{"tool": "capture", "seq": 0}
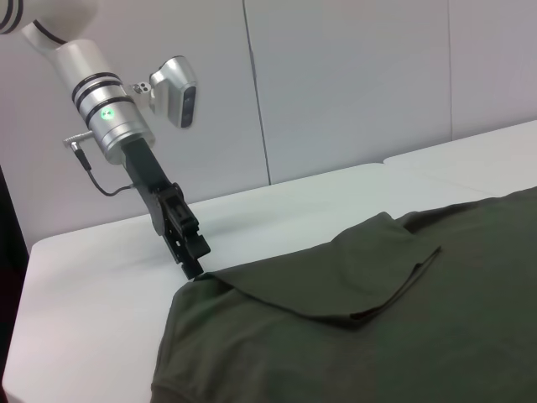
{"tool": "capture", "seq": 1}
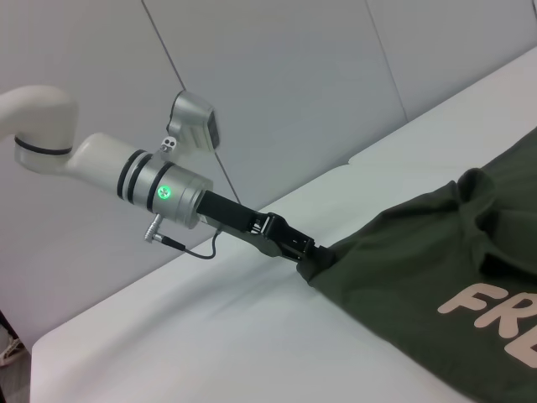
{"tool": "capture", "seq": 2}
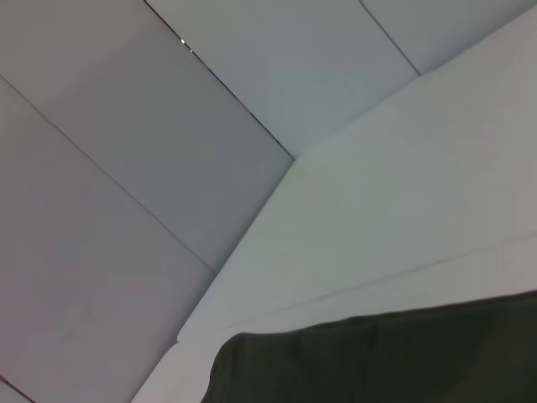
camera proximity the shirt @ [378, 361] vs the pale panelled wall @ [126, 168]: shirt
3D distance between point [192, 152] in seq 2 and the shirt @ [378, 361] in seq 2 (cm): 77
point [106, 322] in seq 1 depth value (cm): 73
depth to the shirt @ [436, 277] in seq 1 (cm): 45
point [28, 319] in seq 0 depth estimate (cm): 54
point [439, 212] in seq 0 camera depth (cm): 61
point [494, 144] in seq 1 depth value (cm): 70
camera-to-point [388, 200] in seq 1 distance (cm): 68
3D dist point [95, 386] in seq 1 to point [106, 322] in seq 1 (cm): 17
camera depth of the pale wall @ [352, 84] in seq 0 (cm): 91
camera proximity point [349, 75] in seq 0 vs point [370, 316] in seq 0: point [370, 316] in seq 0
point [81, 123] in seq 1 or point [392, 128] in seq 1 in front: point [81, 123] in seq 1
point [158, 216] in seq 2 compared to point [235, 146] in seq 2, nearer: point [158, 216] in seq 2
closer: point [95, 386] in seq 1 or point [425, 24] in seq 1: point [95, 386] in seq 1
